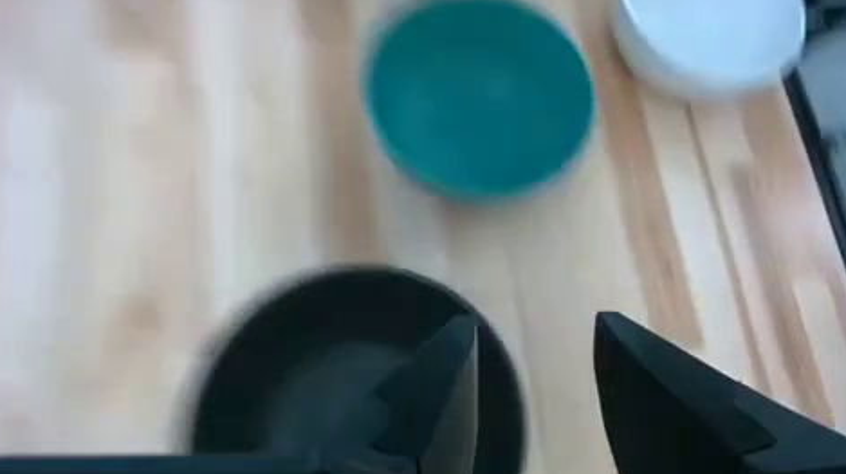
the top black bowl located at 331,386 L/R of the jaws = left
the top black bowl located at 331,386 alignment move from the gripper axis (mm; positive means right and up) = -93, -131
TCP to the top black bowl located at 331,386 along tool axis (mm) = 177
